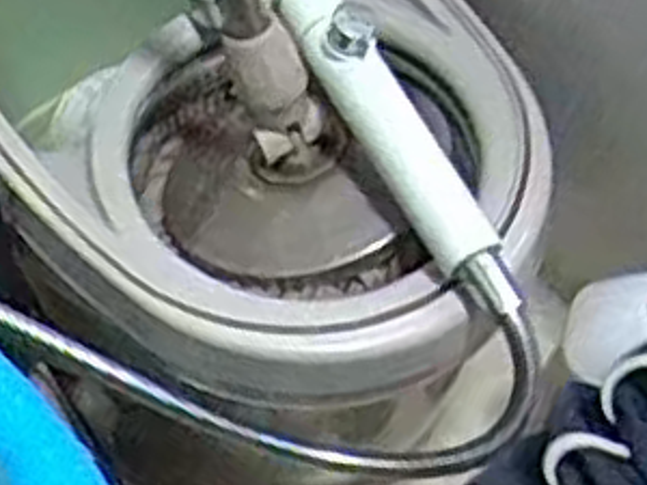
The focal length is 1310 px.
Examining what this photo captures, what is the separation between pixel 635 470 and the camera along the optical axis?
0.326 metres

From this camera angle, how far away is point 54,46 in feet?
3.134

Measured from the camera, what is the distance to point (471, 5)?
0.776 m

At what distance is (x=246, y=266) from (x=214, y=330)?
0.076m

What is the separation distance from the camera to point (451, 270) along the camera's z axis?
2.141 ft

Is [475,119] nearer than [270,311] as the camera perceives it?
No

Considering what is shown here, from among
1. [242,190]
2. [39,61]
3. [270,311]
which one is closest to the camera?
[270,311]

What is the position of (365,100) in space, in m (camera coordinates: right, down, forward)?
(0.022, -0.073, 0.675)

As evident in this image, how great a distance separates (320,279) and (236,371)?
6.9cm

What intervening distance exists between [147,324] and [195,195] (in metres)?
0.105

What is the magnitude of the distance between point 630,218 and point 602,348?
11.5 cm

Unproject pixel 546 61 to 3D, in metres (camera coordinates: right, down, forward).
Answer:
(0.127, -0.103, 0.752)

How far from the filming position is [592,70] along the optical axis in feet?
2.401

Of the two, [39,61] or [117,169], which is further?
[39,61]

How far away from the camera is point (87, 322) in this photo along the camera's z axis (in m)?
0.689

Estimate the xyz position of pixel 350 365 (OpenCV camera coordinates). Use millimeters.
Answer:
(13, 61, 658)

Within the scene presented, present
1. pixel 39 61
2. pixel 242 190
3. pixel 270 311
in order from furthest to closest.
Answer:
pixel 39 61
pixel 242 190
pixel 270 311

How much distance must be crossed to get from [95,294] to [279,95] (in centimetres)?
14.2

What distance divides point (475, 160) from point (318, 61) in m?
0.123

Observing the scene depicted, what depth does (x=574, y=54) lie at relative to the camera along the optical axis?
732 mm

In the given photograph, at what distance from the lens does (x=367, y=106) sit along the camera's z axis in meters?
0.675

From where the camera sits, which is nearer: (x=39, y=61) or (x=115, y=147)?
(x=115, y=147)

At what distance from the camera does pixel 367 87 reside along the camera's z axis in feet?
2.211
